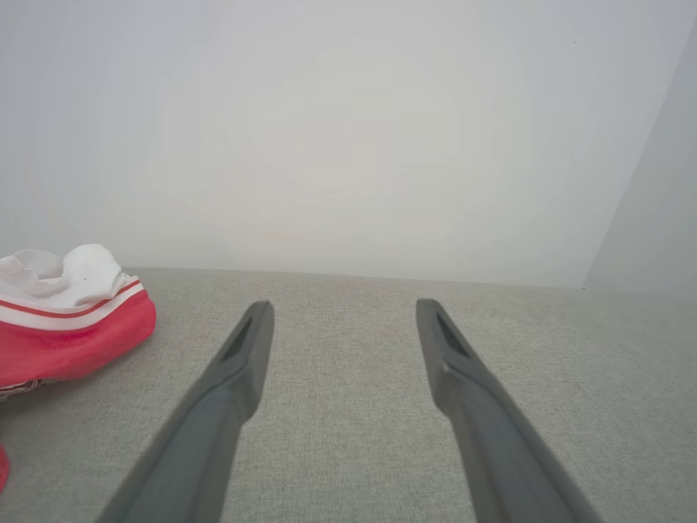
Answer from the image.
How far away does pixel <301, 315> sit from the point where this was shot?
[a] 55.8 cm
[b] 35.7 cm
[b]
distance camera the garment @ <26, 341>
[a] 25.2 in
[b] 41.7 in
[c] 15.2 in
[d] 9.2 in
[d]
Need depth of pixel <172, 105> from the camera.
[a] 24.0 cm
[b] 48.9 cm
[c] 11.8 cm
[b]
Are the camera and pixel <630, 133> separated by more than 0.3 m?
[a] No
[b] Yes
[b]
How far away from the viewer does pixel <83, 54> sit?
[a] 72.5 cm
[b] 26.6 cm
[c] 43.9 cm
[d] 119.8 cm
[c]
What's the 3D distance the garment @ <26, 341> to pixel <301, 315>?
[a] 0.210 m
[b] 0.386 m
[a]
